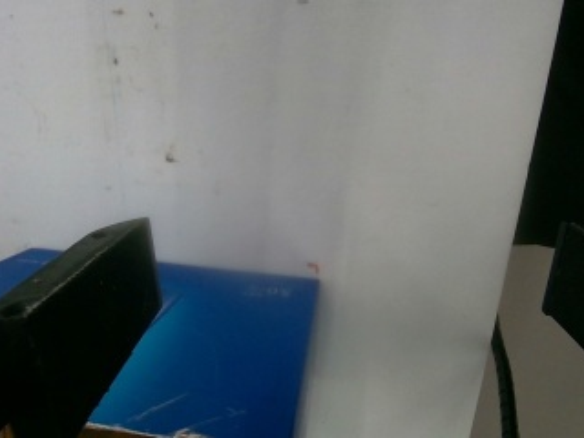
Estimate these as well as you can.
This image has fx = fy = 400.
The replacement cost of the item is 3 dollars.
- Depth ordering question: pixel 236,249 in front of pixel 495,170 relative to the camera? Answer yes or no.
- no
- Tell me the distance from the viewpoint to the blue box at 218,356. (Unit: centimetres)
- 21.8 cm
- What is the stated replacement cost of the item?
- 3 dollars
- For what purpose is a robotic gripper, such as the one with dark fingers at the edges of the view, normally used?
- It is normally used to grasp and hold objects.
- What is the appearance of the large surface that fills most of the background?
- A pale, whitish surface with small stains
- how far away is pixel 112,119 from the camera in this shot
(Unit: centimetres)
- 29.8 cm
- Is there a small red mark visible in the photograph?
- Yes, there is.
